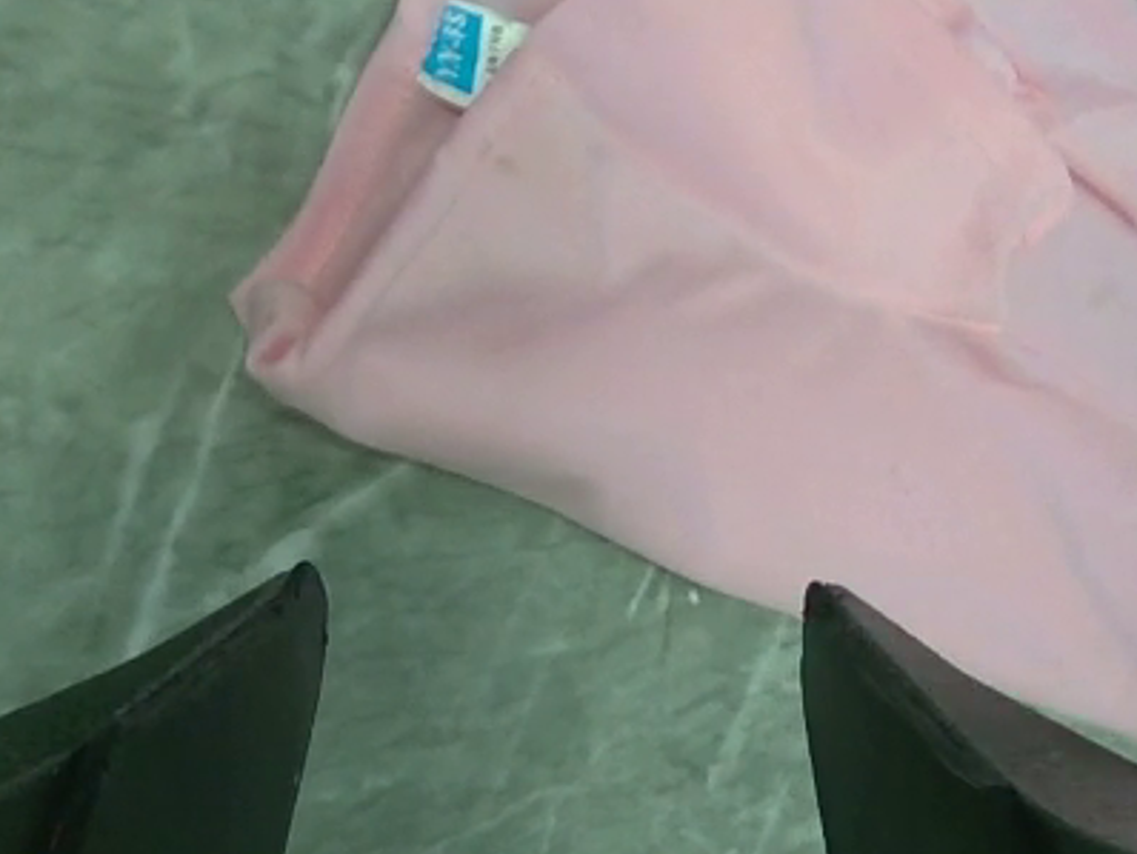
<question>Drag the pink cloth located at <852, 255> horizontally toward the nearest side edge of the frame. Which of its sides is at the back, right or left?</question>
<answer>Left</answer>
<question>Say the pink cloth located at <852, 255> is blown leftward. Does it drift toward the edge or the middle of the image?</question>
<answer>The middle</answer>
